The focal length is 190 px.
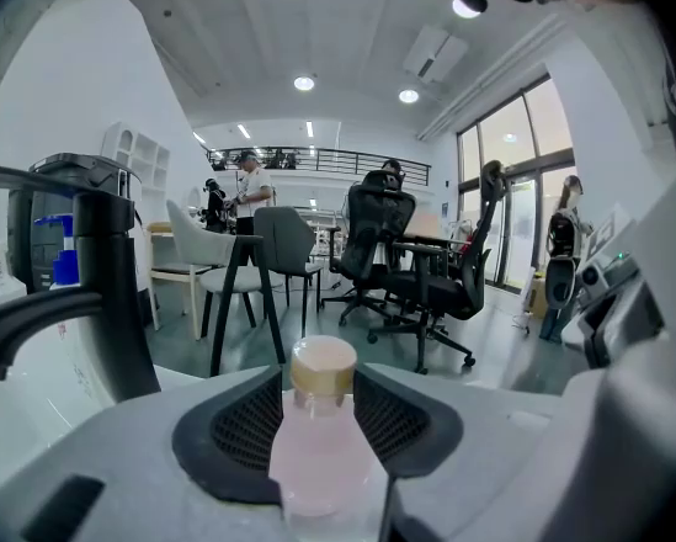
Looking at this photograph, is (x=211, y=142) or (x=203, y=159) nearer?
(x=203, y=159)

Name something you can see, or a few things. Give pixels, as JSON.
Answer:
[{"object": "tan cap", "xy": [324, 368]}, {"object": "pink bottle", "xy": [319, 451]}]

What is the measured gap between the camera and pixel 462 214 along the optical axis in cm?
500.3

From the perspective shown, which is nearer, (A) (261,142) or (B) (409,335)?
(B) (409,335)

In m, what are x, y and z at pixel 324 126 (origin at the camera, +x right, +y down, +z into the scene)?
(-0.369, -4.995, 5.491)

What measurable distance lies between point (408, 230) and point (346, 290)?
3.830 feet

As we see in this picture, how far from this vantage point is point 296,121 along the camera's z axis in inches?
207.29

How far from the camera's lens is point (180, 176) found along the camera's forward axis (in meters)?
2.220

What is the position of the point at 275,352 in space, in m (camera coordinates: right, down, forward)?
(-0.349, 0.465, 0.956)

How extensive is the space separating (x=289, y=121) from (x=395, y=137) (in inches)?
145.18

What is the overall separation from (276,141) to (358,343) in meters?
7.672

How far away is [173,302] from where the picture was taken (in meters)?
1.328

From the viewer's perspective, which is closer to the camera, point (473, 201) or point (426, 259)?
point (426, 259)

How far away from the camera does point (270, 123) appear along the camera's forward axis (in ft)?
17.426

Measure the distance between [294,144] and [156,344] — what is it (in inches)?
299.49

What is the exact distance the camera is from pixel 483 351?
1.131 metres

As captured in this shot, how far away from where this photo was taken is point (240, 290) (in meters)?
0.705

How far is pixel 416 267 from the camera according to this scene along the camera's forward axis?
88.8 cm
